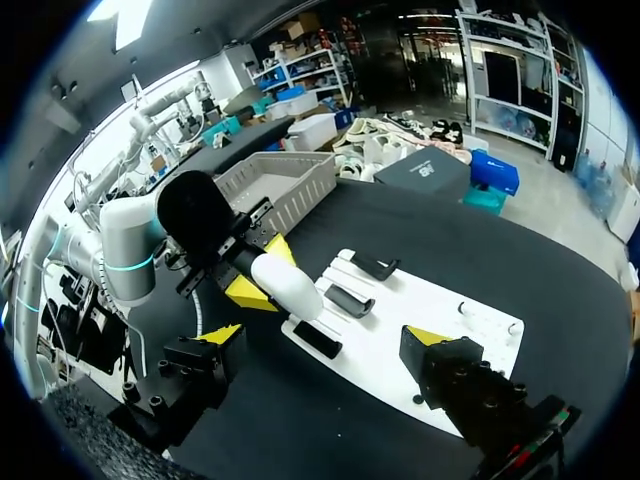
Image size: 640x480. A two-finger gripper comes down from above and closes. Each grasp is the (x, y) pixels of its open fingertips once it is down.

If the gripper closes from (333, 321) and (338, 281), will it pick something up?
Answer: Yes

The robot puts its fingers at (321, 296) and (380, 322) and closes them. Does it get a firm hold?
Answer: Yes

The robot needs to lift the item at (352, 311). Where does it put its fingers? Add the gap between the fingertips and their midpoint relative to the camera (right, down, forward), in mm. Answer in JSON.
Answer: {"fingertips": [[341, 319], [359, 293]], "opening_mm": 42, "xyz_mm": [33, 70, 260]}

